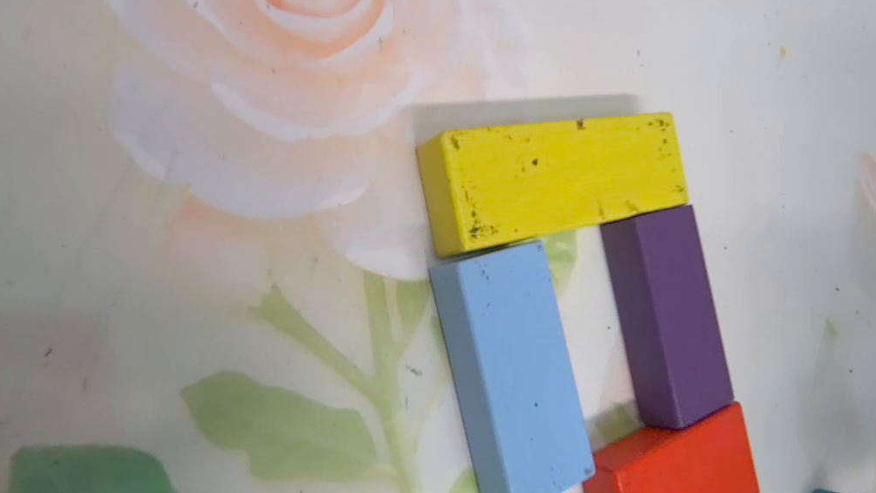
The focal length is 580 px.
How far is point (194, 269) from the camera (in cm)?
12.7
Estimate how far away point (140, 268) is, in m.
0.122
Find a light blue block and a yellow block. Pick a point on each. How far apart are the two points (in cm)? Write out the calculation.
Light blue block: pixel (495, 299), depth ≈ 14.8 cm
Yellow block: pixel (518, 183), depth ≈ 15.6 cm
Offset in the image plane ≈ 2.9 cm
Depth offset = 15.6 - 14.8 = 0.8 cm
Straight-line distance = √(offset in the image plane² + depth offset²) = √(2.9² + 0.8²) = 3.0 cm
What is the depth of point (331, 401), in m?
0.139
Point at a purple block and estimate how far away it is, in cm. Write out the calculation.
Location: (652, 244)
Edge pixels: (622, 330), (715, 310)
Span in the image = √((715 - 622)² + (330 - 310)²) = 95 px
Real span ≈ 3.1 cm
Distance from the camera = focal length · real span / span in the image = 580 · 3.1 / 95 = 18.9 cm
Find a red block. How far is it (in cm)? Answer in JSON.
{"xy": [669, 483], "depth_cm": 17.1}
